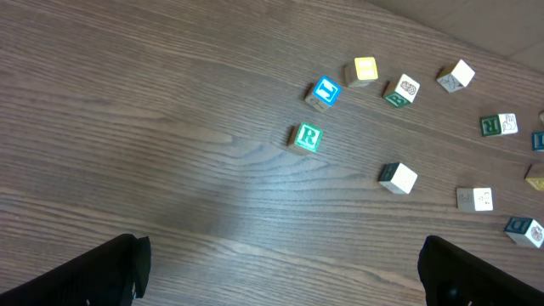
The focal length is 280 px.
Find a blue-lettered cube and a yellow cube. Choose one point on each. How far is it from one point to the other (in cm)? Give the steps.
Blue-lettered cube: pixel (321, 97), depth ≈ 34.3 cm
Yellow cube: pixel (361, 69), depth ≈ 36.0 cm
Difference across the image ≈ 6.9 cm
Depth difference = 36.0 − 34.3 = 1.7 cm
Distance = √(difference across the image² + depth difference²) = √(6.9² + 1.7²) = 7.1 cm
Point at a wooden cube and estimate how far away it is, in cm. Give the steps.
Location: (457, 73)
Edge pixels: (447, 67), (465, 86)
Apparent size = √((465 − 447)² + (86 − 67)²) = 26 px
Real size ≈ 3.8 cm
Depth = focal length × real size / apparent size = 280 × 3.8 / 26 = 40.9 cm
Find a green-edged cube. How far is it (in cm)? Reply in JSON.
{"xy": [307, 134], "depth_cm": 33.4}
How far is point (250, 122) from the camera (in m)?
0.35
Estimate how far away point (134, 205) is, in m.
0.31
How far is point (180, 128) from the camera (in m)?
0.33
